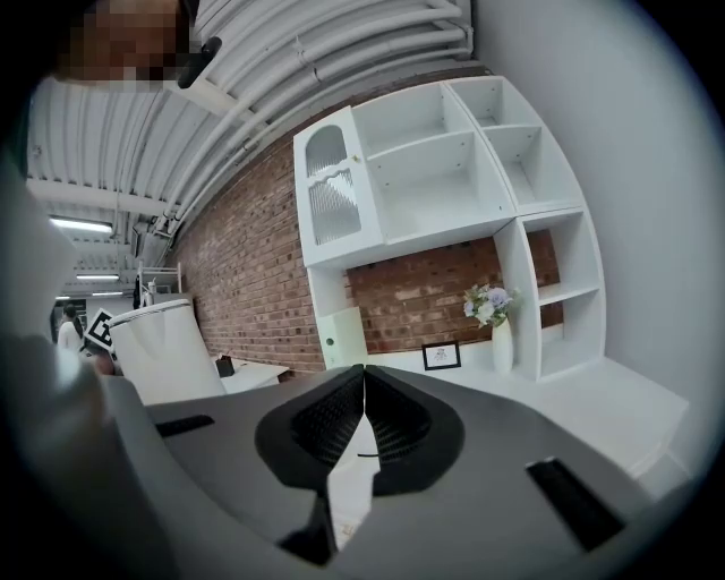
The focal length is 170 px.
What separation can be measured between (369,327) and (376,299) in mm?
156

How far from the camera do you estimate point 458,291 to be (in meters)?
0.734

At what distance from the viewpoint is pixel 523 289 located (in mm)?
430

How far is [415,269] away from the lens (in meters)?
0.800

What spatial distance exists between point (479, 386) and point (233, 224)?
2049 millimetres

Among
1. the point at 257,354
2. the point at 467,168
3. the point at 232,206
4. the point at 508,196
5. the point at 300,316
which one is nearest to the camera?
the point at 508,196

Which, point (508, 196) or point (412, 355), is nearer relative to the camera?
point (508, 196)

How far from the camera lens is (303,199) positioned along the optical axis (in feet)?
2.024

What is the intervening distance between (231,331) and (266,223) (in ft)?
3.512

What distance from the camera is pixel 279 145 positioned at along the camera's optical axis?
1.158 meters

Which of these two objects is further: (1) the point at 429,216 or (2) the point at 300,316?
(2) the point at 300,316

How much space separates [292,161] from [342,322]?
49.12 inches

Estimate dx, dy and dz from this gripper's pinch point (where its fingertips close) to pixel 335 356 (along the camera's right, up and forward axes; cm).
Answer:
(-9.3, -20.4, 45.9)

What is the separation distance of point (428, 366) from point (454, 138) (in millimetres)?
901

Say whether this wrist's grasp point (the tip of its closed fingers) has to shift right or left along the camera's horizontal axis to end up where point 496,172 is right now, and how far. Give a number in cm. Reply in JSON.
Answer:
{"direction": "right", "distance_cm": 41.8}

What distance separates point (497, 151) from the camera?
19.56 inches

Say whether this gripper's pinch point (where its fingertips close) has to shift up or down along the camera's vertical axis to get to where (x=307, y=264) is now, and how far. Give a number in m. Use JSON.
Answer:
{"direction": "up", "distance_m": 0.119}

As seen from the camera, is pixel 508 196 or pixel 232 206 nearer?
pixel 508 196

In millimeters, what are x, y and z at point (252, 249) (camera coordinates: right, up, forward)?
(-903, 263, 1222)

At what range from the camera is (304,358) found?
1041 millimetres

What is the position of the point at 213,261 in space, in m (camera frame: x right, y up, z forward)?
(-1.627, 0.231, 1.491)

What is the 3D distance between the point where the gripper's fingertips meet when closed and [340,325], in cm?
51.7

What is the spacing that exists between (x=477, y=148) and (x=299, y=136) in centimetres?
76.6

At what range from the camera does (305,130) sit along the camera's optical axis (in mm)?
630

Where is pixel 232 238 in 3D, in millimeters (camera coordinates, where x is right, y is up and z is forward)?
(-1224, 410, 1340)

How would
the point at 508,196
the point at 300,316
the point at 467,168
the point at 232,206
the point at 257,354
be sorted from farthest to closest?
the point at 232,206
the point at 257,354
the point at 300,316
the point at 467,168
the point at 508,196

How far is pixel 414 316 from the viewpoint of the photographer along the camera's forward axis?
804mm
